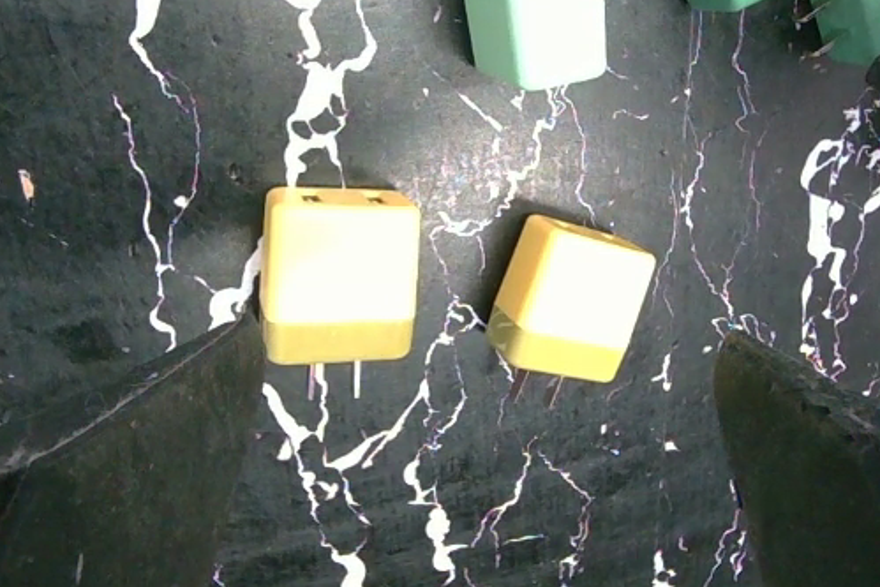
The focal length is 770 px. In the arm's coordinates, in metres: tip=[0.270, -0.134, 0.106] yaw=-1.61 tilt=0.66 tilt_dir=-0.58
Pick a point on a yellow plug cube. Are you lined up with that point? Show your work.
Yellow plug cube: pixel (339, 279)
Going straight down, the gripper lands at: (393, 233)
Gap right in the image: about -0.016 m
Gap up in the image: about -0.011 m
Image right, in the arm's axes = (cos(yaw), sin(yaw)) = (cos(-1.61), sin(-1.61)) = (-0.039, -0.999)
Image up, in the arm's axes = (-sin(yaw), cos(yaw)) = (0.999, -0.039)
Move = gap right * image right + gap up * image up = -0.016 * (-0.039, -0.999) + (-0.011) * (0.999, -0.039) = (-0.010, 0.016) m
Goal = tip + move = (0.270, -0.134) + (-0.010, 0.016) = (0.260, -0.118) m
Distance to move = sqrt((-0.010)^2 + 0.016^2) = 0.019 m
Lined up (within 0.02 m)? 0.019 < 0.02, so yes
